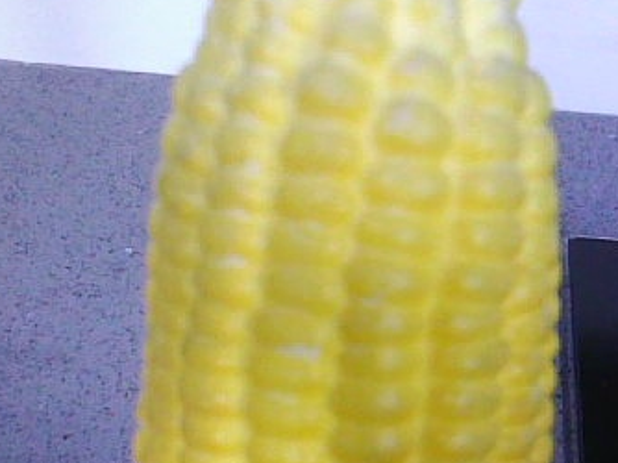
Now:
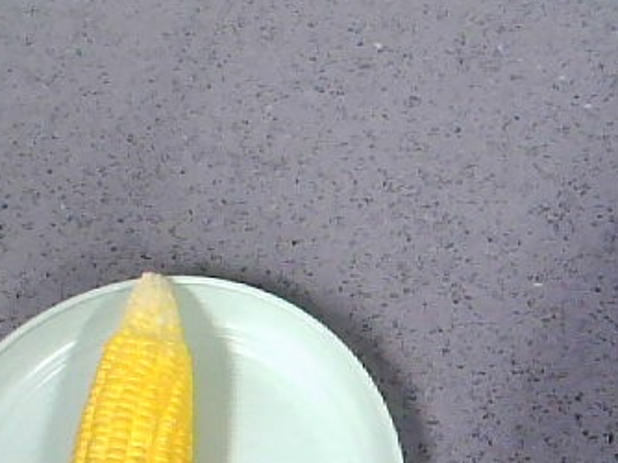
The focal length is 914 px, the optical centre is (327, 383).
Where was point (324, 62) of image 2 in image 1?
[79, 269]
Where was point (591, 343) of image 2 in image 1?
out of view
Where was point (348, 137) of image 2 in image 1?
[108, 334]
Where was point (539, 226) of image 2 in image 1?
hidden
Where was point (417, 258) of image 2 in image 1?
hidden
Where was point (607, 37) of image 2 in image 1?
hidden
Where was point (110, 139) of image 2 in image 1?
out of view
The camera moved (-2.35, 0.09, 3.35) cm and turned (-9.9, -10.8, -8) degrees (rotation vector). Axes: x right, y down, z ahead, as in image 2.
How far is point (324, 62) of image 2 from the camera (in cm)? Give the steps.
Match in image 1: (79, 269)
Lens distortion: small
With the camera's turn undone = (79, 269) rotated by (9.9, 10.8, 8) degrees = (280, 87)
Disparity in x = 280 − 324 = -44 px
Pixels from centre = 280 − 327 = -47 px
Depth = (focal length × move right − pixels from centre × move ahead) / disparity = (914 × (-2.35) − (-47) × 3.35) / (-44) = (-2147.9 − (-157.45)) / (-44) = -1990.45 / (-44) = 45.2 cm
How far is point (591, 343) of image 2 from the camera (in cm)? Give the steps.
Match in image 1: out of view, so can't triangulate
Estimated depth ≈ 38.7 cm
